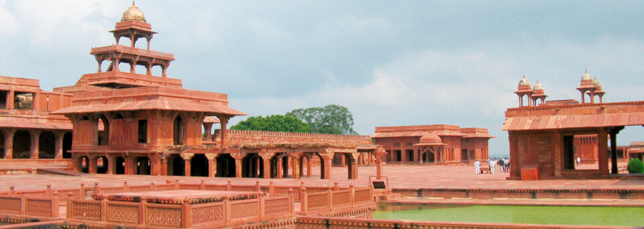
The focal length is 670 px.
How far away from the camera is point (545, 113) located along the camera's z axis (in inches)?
1026

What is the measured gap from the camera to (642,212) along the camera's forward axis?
16328 millimetres

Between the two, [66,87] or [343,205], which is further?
[66,87]

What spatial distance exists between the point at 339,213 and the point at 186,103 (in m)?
19.9

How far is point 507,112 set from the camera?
88.8ft

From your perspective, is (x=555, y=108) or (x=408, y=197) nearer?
(x=408, y=197)

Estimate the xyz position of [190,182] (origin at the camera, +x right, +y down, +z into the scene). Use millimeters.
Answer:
(-4677, 2440, 24016)

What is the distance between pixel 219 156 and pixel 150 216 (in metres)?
21.4

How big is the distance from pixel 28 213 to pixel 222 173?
62.7ft

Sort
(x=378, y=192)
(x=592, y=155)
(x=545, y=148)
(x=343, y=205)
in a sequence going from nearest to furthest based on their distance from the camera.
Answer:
(x=343, y=205)
(x=378, y=192)
(x=545, y=148)
(x=592, y=155)

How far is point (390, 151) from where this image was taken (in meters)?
60.7

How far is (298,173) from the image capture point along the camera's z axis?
29391 mm

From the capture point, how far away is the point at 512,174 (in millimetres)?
26297

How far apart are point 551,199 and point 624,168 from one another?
2217 centimetres

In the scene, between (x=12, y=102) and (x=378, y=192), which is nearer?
(x=378, y=192)

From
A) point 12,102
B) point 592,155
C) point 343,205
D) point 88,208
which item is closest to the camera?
point 88,208

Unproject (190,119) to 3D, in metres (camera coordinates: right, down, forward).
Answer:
(-6.76, 0.24, 34.69)

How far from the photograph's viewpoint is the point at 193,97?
3525 centimetres

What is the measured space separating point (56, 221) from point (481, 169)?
25.1 m

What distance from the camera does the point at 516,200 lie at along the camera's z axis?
19547 mm

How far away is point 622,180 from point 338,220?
13.6 metres

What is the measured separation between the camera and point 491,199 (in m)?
20.2

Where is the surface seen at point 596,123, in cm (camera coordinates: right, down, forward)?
(989, 34, 2430)
